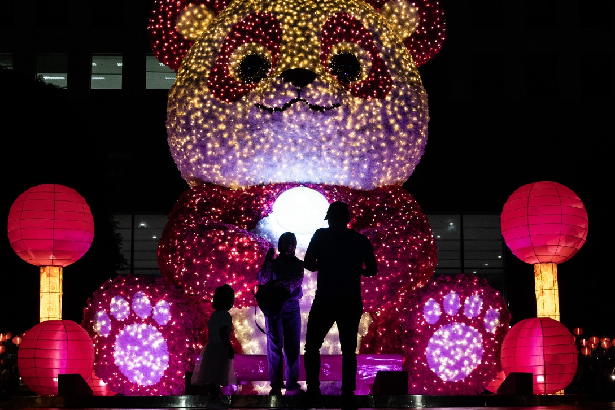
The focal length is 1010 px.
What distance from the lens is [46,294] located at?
9446 millimetres

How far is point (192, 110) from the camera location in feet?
30.1

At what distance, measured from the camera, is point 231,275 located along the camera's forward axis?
28.5ft

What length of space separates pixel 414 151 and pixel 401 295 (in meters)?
1.37

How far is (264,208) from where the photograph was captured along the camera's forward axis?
29.3 ft

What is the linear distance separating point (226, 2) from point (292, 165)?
1.97 m

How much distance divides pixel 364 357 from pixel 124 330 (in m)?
2.12

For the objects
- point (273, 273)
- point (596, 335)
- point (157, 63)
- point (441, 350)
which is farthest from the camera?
point (157, 63)

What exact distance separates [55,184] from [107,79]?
1624 cm

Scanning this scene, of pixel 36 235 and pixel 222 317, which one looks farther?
pixel 36 235

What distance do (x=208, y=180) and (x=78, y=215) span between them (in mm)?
1291

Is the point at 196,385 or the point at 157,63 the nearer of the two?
the point at 196,385

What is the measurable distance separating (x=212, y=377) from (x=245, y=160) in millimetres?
2317

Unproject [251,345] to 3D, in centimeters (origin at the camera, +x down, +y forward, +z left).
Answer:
(125, 893, 50)

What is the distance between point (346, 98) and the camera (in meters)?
9.02

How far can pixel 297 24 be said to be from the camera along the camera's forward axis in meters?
9.12

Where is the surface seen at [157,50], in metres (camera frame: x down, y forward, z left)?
(-1.52, 9.87, 1.47)

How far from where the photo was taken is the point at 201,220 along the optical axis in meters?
8.95

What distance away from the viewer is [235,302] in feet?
28.6

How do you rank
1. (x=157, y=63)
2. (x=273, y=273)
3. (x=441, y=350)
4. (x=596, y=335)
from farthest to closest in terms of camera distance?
(x=157, y=63) → (x=596, y=335) → (x=441, y=350) → (x=273, y=273)

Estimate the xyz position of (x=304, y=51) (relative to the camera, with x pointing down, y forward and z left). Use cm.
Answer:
(-138, 909, 3)

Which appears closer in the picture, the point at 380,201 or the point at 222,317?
the point at 222,317

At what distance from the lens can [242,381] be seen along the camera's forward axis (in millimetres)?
8684
